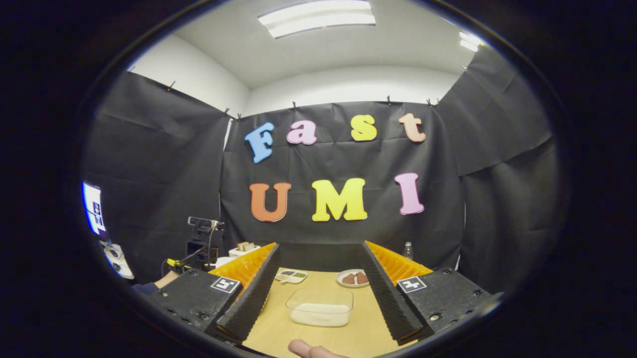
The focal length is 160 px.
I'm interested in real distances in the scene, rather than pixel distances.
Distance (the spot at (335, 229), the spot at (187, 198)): 1159 millimeters
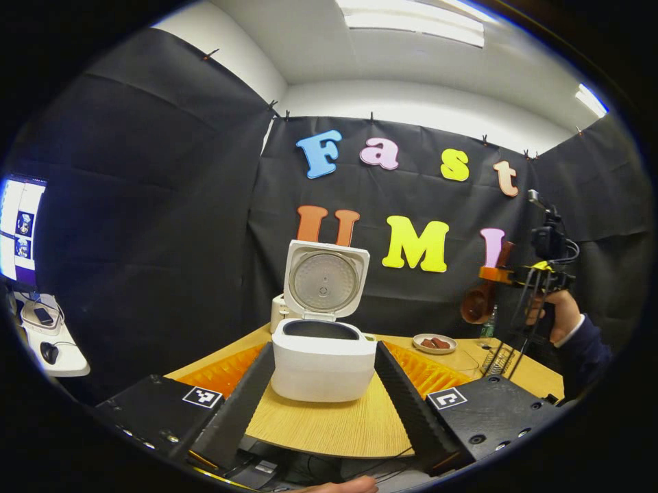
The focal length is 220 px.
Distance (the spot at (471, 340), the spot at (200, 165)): 1509 millimeters
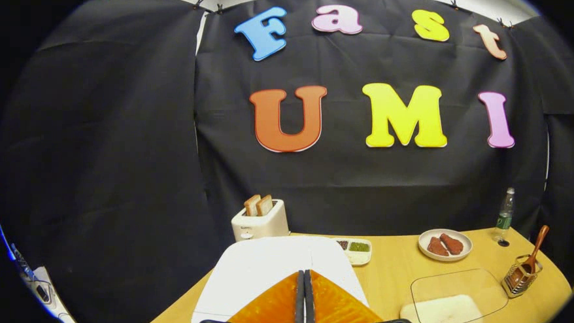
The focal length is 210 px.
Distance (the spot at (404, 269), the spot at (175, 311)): 596 millimeters
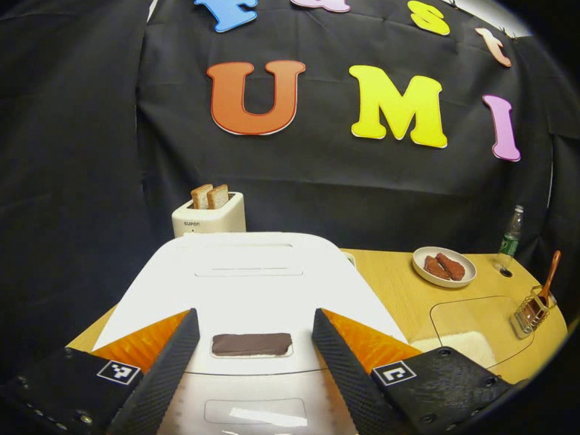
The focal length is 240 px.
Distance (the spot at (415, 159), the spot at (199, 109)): 703 millimeters
